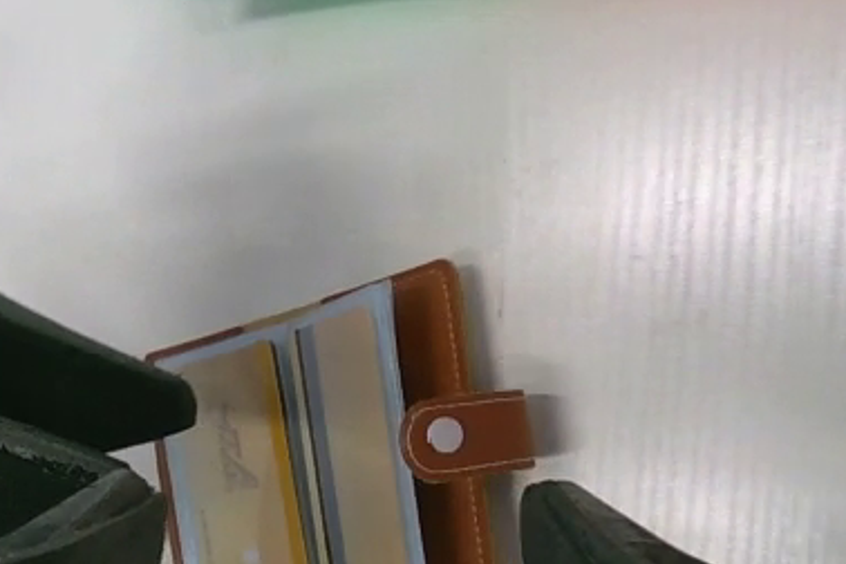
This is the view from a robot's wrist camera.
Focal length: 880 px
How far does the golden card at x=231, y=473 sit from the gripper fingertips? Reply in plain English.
Estimated at 7.1 in.
